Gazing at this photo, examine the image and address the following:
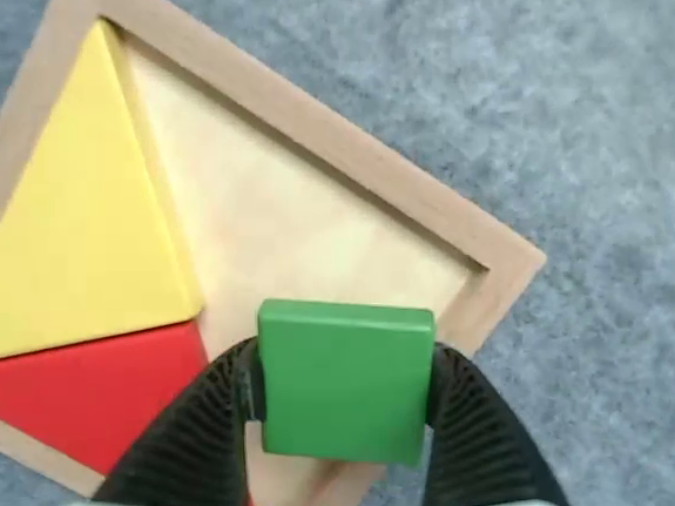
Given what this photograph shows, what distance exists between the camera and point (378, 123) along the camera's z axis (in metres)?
0.126

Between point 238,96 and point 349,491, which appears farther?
point 349,491

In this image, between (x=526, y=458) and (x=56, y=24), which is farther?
(x=56, y=24)

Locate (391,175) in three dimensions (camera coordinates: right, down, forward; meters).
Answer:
(0.012, -0.018, 0.121)

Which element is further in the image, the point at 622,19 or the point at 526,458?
the point at 622,19

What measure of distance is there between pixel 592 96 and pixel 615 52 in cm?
1.1

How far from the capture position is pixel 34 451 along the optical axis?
143mm

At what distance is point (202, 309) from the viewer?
138 millimetres

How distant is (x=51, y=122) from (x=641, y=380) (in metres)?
0.159

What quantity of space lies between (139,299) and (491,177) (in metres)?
0.090

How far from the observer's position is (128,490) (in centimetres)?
7.9

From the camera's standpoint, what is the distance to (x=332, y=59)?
124 millimetres

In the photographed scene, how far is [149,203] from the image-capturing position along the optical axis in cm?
12.4

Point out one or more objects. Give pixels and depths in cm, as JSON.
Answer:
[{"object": "yellow triangle", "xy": [80, 249], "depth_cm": 12.7}, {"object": "red triangle", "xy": [92, 402], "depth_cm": 13.7}, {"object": "square wooden tray", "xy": [326, 140], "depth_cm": 11.9}]

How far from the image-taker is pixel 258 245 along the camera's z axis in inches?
5.23

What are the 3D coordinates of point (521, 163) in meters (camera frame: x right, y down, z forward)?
(0.045, -0.022, 0.127)

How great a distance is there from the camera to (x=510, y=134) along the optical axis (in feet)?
0.412

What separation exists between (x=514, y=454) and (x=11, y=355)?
4.74 inches
